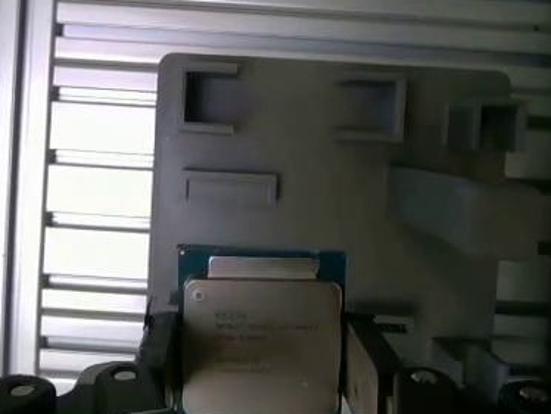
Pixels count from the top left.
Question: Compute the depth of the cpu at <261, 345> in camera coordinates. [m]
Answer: 0.159

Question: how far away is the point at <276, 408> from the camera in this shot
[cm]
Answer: 16.2

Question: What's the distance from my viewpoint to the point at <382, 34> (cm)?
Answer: 36.3

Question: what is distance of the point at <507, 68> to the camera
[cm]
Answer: 37.4

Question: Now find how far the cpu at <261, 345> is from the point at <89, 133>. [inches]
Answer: 9.4

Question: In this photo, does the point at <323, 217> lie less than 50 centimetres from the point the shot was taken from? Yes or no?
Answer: Yes.

